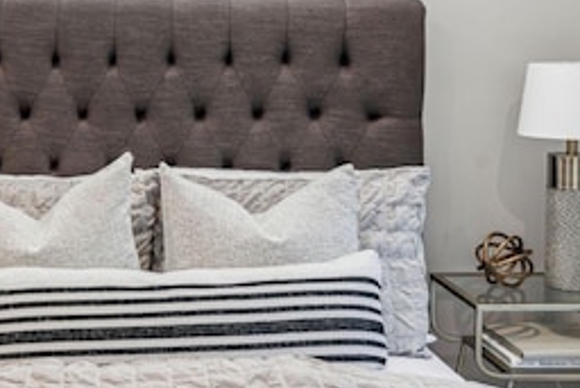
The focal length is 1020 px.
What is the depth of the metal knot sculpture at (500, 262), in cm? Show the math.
Endpoints: (474, 258), (532, 258)
Physical span ≈ 15.5 cm
Span in pixels = 532 - 474 = 58 px
Distance from the camera = focal length × physical span / span in pixels = 1020 × 15.5 / 58 = 272.6 cm
